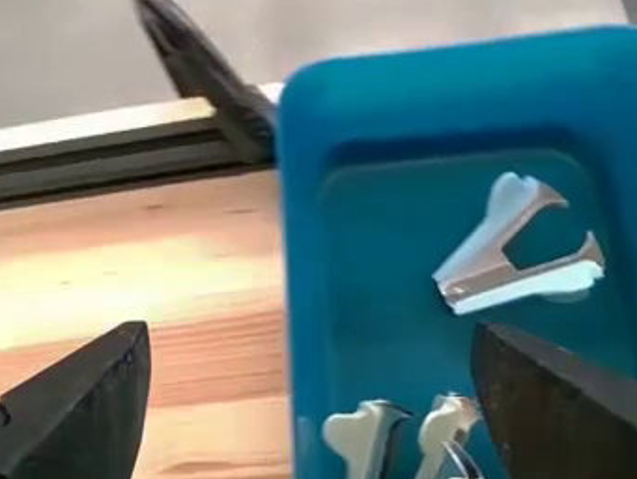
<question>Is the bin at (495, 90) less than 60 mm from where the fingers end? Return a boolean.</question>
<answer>False</answer>
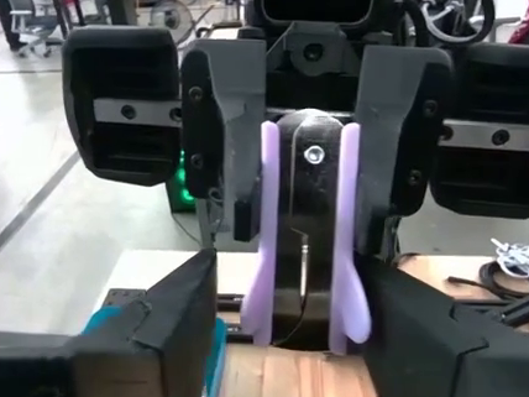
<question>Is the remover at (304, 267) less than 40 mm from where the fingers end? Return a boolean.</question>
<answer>True</answer>
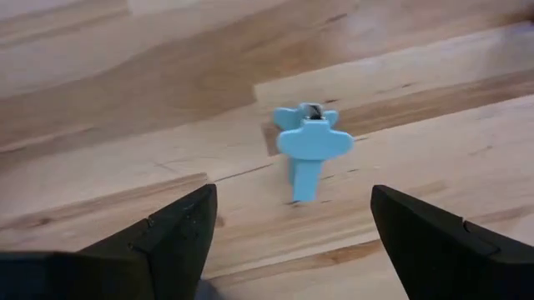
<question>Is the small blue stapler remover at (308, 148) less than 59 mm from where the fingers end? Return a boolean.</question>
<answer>True</answer>
